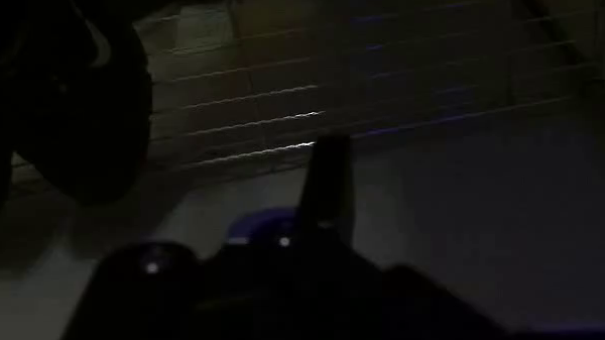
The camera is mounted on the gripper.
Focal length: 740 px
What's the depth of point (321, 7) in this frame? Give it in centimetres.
95.1 cm
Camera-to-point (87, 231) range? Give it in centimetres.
70.5 cm
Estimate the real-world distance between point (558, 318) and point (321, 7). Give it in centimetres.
54.8 cm
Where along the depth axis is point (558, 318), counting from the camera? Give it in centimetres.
53.7 cm
